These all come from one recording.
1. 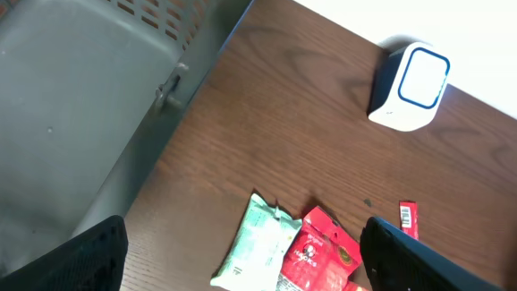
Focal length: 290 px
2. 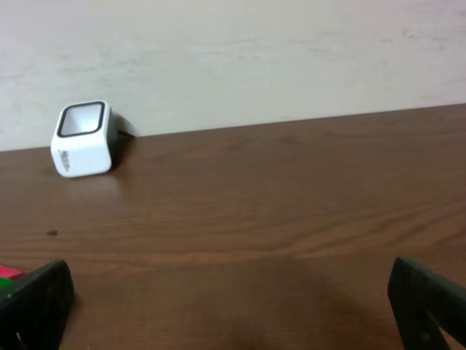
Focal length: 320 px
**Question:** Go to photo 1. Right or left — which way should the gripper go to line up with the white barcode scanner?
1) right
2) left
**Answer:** 1

